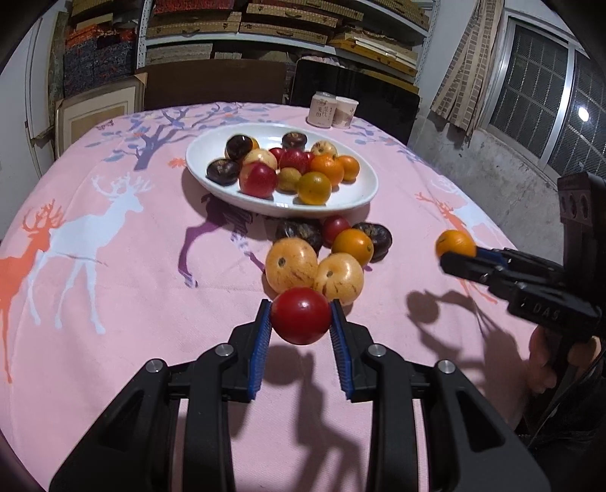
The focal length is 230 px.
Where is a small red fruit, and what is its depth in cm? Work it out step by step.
Pixel: (301, 316)
Edges: (270, 316), (331, 316)
Size in the image = 331 - 270 = 61 px
True size ≈ 2.9 cm
Distance = focal length * true size / size in the image = 230 * 2.9 / 61 = 10.9 cm
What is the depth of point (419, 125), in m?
1.49
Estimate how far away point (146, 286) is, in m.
0.15
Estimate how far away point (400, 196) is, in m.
0.34
